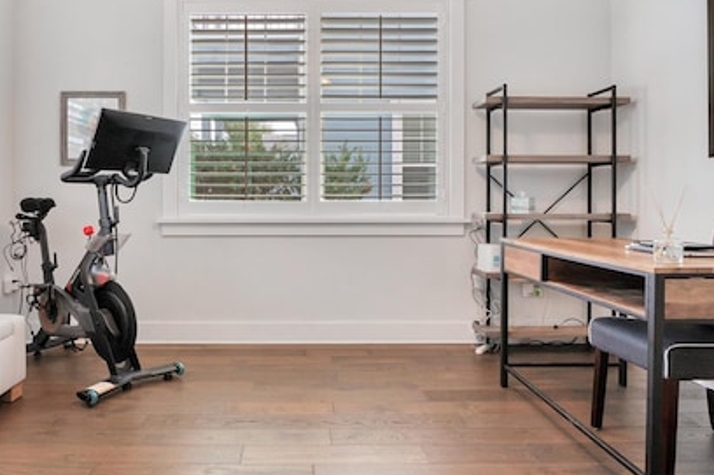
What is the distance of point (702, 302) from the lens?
1851 millimetres

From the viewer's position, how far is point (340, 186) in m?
4.15

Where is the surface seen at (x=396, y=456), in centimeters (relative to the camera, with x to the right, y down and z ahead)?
(15, 85, 234)

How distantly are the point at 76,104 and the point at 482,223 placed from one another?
2.88 m

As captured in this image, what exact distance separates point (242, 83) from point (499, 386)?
256 cm

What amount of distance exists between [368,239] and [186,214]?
4.14 ft

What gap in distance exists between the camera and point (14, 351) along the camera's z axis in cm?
283

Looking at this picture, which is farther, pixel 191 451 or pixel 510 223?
pixel 510 223

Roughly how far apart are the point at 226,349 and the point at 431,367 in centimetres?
135

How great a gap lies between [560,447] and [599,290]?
0.65 meters

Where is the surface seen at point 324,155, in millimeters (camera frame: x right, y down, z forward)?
(-227, -568, 4147)

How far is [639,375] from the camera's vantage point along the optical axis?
3510 mm

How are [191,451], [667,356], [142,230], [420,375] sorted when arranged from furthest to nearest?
[142,230]
[420,375]
[191,451]
[667,356]

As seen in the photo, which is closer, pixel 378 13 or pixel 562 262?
pixel 562 262

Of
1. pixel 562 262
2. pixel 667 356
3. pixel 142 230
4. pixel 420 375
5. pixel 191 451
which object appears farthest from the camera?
pixel 142 230

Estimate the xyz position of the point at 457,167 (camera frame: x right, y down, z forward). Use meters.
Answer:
(0.68, -0.48, 4.14)

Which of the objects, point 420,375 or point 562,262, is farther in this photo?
point 420,375

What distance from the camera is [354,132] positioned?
13.6 ft

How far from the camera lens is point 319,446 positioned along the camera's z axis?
243 cm

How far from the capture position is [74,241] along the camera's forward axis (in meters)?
4.05

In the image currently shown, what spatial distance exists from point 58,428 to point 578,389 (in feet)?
8.29

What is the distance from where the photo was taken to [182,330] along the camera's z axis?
408cm

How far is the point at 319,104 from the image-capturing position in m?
4.11
